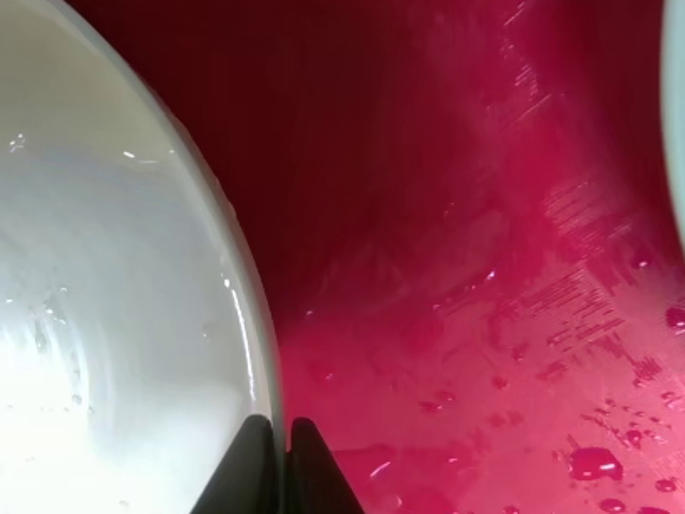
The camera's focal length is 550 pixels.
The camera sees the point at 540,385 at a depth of ten centimetres.
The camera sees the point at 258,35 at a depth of nine centimetres.
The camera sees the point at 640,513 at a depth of eleven centimetres.
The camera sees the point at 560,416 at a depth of ten centimetres.
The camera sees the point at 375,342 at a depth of eleven centimetres.
